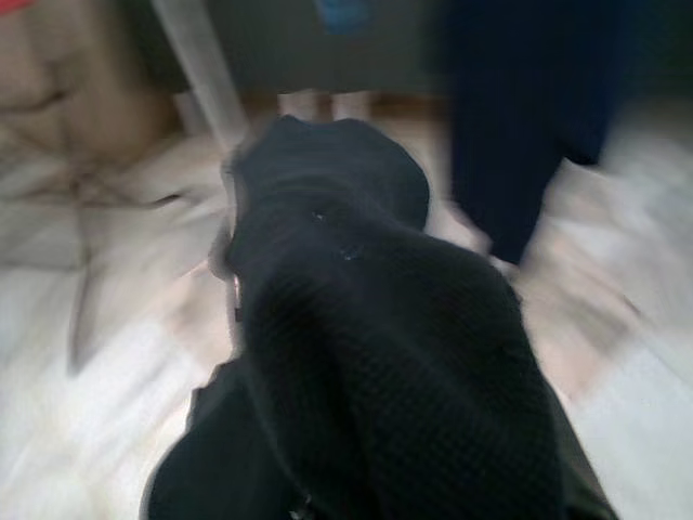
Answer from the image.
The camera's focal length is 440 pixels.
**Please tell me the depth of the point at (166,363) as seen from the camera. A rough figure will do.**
102 cm

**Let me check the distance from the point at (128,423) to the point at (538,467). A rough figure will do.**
104 cm

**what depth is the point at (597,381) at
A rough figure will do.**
92 cm

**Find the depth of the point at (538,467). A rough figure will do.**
6 cm

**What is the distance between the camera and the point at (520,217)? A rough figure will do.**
81 cm

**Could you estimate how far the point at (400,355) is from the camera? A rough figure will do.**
7 cm

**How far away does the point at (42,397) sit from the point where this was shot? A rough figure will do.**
98 cm

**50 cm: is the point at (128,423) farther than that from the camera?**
yep

